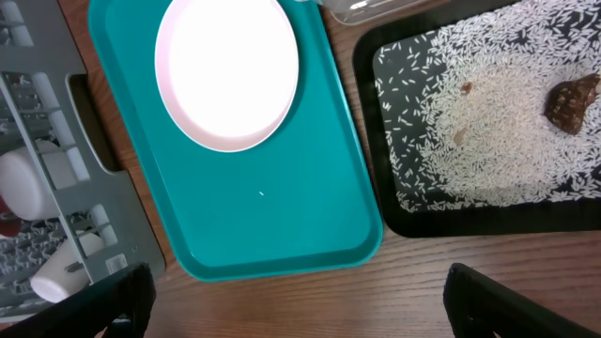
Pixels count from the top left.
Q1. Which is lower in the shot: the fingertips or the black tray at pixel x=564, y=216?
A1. The fingertips.

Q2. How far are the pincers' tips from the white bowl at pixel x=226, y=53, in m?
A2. 0.309 m.

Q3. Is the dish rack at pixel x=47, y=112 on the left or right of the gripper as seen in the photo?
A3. Left.

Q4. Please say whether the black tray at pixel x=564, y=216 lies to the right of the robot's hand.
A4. Yes.

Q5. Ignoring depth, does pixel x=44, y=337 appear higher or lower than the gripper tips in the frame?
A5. Lower.

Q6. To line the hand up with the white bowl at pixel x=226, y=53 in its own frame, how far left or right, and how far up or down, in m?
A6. Left: 0.082 m / up: 0.047 m.

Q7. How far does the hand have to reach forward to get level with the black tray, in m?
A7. 0.143 m.

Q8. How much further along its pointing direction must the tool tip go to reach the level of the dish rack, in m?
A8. 0.309 m.

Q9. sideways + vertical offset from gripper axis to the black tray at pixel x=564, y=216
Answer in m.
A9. Right: 0.223 m / down: 0.071 m.

